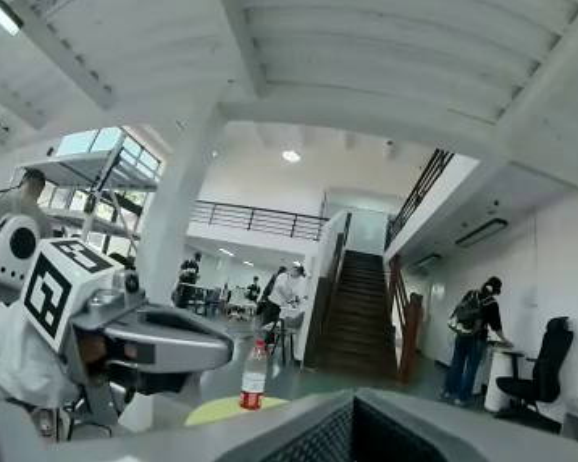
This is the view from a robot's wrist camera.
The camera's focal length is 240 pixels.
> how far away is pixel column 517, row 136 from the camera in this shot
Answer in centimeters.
134.3 cm.
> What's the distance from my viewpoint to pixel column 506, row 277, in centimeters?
252.9 cm.
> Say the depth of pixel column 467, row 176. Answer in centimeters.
193.0 cm.
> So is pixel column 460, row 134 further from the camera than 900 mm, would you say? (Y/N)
Y.
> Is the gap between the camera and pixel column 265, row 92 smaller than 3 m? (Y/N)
Y.
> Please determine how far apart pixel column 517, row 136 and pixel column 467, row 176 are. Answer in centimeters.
64.0 cm.
